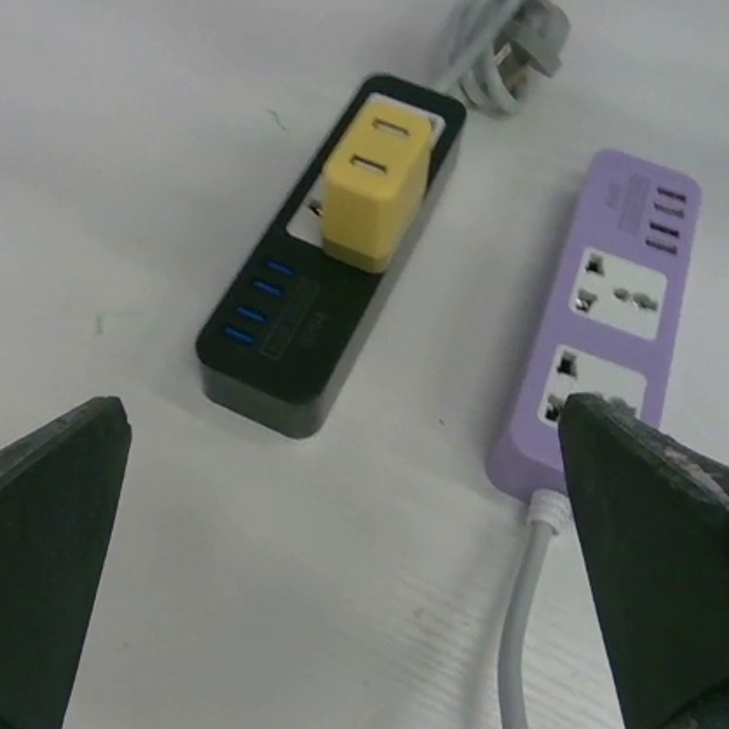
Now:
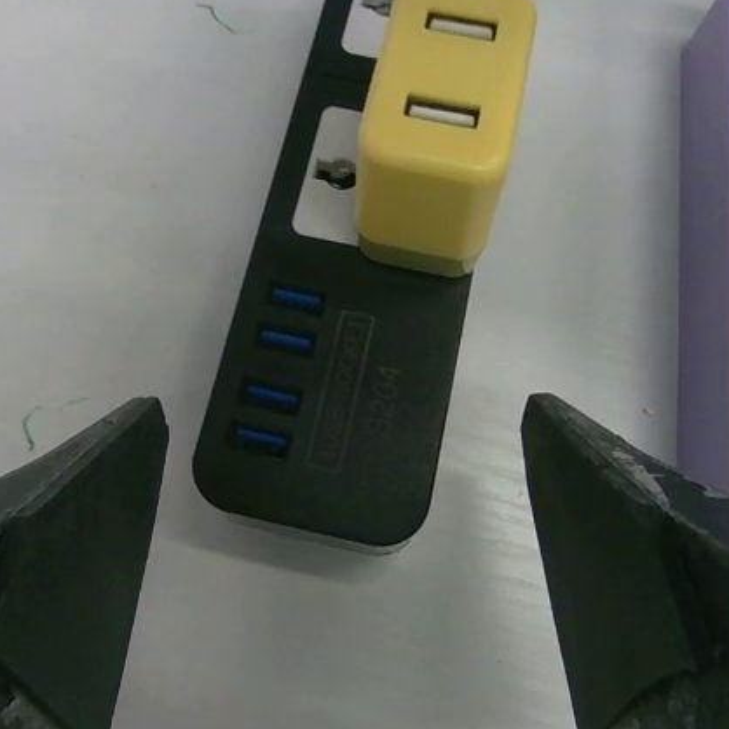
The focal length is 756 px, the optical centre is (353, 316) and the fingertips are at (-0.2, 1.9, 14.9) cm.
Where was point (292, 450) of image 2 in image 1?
[253, 344]
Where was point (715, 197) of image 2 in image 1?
[552, 275]
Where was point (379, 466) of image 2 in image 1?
[303, 360]
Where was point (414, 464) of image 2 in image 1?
[322, 363]
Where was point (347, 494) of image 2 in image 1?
[280, 371]
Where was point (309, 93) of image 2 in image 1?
[316, 164]
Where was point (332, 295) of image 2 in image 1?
[299, 270]
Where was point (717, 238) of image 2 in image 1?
[545, 296]
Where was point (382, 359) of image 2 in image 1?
[318, 308]
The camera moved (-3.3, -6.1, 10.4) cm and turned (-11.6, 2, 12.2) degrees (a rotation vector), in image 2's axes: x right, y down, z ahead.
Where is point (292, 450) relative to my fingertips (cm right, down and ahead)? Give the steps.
In image 1: (253, 344)
Lens distortion: small
Corrected for the turn = (253, 344) rotated by (11.6, -2, -12.2) degrees = (217, 215)
Parallax in y = 215 - 450 = -235 px
Pixels from centre = 215 - 316 = -101 px
Depth = (focal length * move down - pixels from centre * move ahead) / parallax = (756 * (-6.1) - (-101) * 10.4) / (-235) = (-4611.6 - (-1050.4)) / (-235) = -3561.2 / (-235) = 15.2 cm
Right of the camera = (x - centre x) * depth / focal length = (292 - 353) * 15.2 / 756 = -1.2 cm
Down from the camera = (y - centre y) * depth / focal length = (450 - 316) * 15.2 / 756 = 2.7 cm
Offset = (right, down, depth) - fingertips = (-1.2, 2.7, 15.2) - (-0.2, 1.9, 14.9) = (-1.0, 0.8, 0.3) cm
Would the fingertips close on that exact spot? yes
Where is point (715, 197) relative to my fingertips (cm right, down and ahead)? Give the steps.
In image 1: (552, 275)
Lens distortion: small
Corrected for the turn = (552, 275) rotated by (11.6, -2, -12.2) degrees = (501, 80)
Parallax in x = 501 - 715 = -214 px
Pixels from centre = 501 - 353 = 148 px
Depth = (focal length * move right - pixels from centre * move ahead) / parallax = (756 * (-3.3) - 148 * 10.4) / (-214) = (-2494.8 - 1539.2) / (-214) = -4034 / (-214) = 18.9 cm
Right of the camera = (x - centre x) * depth / focal length = (715 - 353) * 18.9 / 756 = 9.0 cm
Down from the camera = (y - centre y) * depth / focal length = (197 - 316) * 18.9 / 756 = -3.0 cm
Offset = (right, down, depth) - fingertips = (9.0, -3.0, 18.9) - (-0.2, 1.9, 14.9) = (9.2, -4.9, 4.0) cm
Would the fingertips close on that exact spot? no
